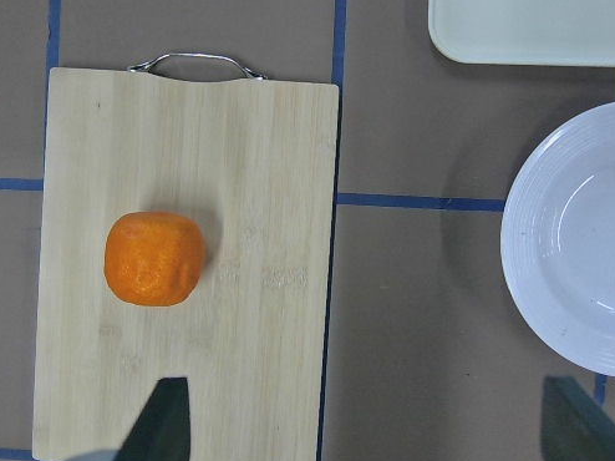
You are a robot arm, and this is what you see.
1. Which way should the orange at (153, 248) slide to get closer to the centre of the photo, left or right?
right
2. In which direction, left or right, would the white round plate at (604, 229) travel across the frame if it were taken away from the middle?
right
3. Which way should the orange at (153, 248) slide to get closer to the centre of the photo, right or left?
right
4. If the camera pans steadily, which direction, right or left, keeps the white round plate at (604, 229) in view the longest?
right
